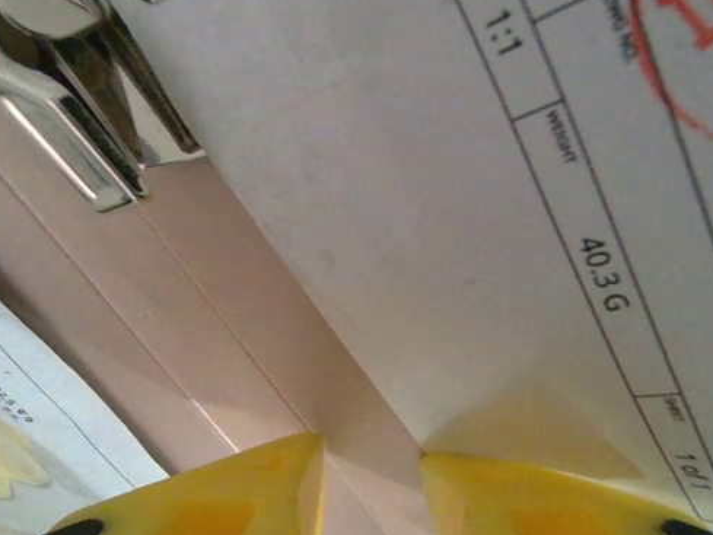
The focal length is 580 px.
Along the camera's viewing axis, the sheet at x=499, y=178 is 2.1 inches out.
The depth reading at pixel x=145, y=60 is 2.3 inches.
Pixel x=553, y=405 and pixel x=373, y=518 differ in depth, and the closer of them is pixel x=553, y=405.
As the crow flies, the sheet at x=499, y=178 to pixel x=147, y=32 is 1.5 inches.
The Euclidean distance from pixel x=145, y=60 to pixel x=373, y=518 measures 3.4 inches.
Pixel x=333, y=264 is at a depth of 2.7 inches.
